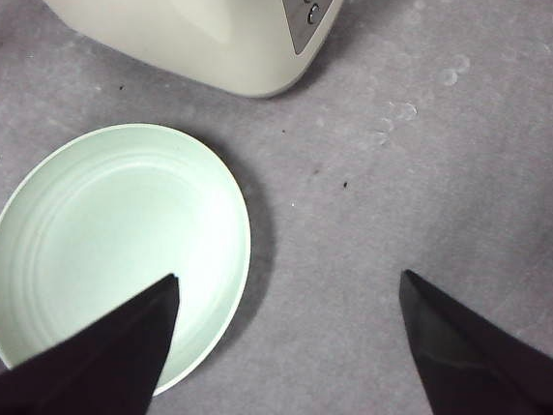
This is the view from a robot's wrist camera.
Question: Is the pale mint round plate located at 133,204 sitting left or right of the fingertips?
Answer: left

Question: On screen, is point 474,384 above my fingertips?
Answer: no

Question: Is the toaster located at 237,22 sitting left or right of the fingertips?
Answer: left

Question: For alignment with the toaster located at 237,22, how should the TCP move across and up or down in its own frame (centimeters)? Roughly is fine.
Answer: left 3 cm and up 7 cm

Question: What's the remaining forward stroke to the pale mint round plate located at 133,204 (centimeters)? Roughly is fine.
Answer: about 20 cm

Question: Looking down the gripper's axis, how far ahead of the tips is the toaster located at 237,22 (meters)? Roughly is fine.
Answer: about 0.17 m

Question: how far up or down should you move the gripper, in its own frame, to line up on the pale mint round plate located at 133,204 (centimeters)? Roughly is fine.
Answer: down 7 cm

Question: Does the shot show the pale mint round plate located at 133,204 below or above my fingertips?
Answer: above

